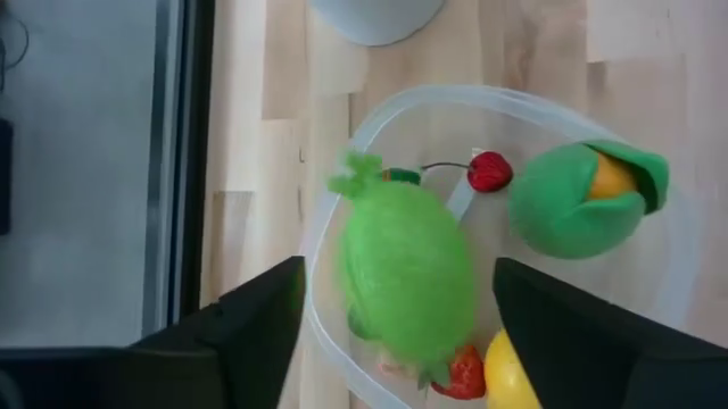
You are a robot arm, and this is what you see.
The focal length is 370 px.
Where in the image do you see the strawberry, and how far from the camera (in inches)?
(462,373), 9.3 inches
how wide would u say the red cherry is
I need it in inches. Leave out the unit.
1.1
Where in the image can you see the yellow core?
(612,178)
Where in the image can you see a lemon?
(513,375)
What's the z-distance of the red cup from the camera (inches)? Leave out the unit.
not in this picture
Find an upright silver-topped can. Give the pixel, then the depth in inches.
upright silver-topped can not found
